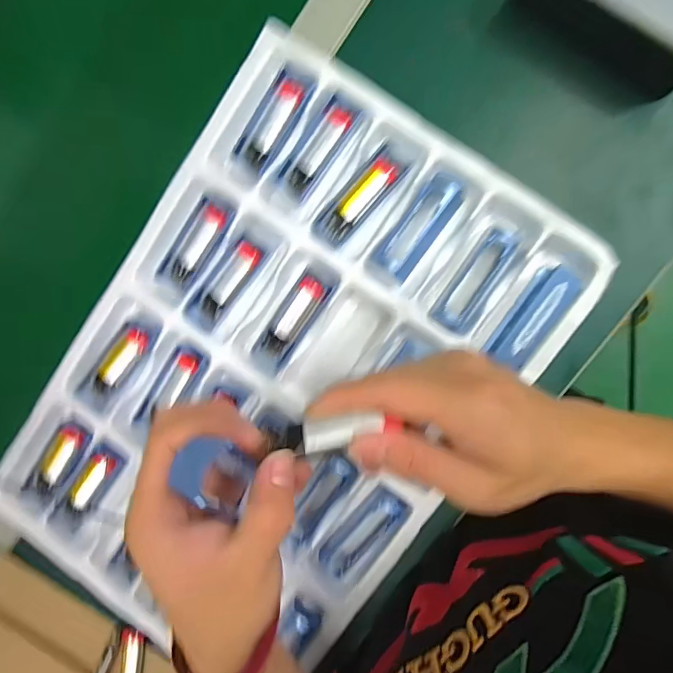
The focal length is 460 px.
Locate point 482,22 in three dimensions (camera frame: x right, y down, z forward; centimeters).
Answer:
(11.0, -23.7, 35.3)

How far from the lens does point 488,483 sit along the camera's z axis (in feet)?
0.651

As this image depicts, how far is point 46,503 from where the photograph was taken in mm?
392

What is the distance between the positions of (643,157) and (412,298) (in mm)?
194

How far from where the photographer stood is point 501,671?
216 millimetres

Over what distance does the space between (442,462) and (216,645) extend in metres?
0.134

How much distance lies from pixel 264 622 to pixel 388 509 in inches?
6.25

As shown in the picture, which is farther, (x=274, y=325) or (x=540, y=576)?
(x=274, y=325)

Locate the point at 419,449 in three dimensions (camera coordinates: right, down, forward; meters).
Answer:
(0.037, 0.050, 0.200)

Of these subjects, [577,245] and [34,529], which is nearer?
[577,245]

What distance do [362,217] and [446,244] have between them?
67mm

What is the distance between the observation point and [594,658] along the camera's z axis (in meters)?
0.193

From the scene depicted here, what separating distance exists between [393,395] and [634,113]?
29.7 cm

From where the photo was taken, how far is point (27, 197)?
691 mm

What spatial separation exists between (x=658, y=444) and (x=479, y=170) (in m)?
0.211

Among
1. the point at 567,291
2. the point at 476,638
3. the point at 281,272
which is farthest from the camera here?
the point at 281,272

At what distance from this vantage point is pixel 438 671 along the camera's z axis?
0.247 metres

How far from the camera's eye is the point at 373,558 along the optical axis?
0.353m

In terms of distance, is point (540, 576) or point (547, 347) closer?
point (540, 576)

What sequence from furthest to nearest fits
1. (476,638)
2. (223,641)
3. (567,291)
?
(567,291), (476,638), (223,641)

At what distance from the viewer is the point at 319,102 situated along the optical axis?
1.137 ft

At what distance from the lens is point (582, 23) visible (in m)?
0.328

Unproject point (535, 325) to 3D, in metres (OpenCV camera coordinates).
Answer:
(0.142, -0.007, 0.324)
